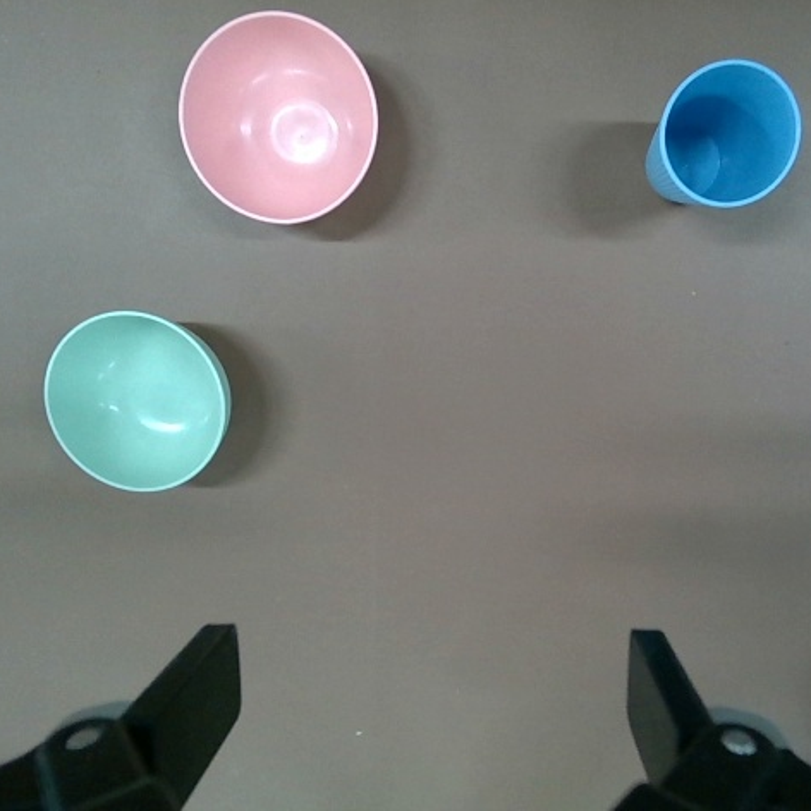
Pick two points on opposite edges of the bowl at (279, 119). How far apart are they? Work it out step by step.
Real span ≈ 13.5 cm
Edges: (179, 117), (377, 117)
Span in the image = 377 − 179 = 198 px
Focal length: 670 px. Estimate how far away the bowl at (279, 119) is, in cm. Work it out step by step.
Distance from the camera = focal length × real span ÷ span in the image = 670 × 13.5 ÷ 198 = 45.7 cm
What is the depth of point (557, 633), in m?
0.570
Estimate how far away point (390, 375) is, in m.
0.532
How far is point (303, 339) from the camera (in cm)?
52.8
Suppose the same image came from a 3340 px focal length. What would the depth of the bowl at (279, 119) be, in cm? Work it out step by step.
Distance from the camera = focal length × real span ÷ span in the image = 3340 × 13.5 ÷ 198 = 227.7 cm
